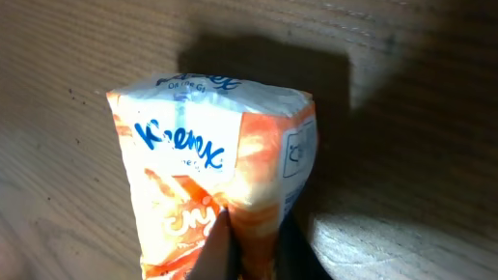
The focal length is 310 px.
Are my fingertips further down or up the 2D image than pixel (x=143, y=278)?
up

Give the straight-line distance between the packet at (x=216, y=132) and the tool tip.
around 0.041 m

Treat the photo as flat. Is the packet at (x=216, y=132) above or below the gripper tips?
above

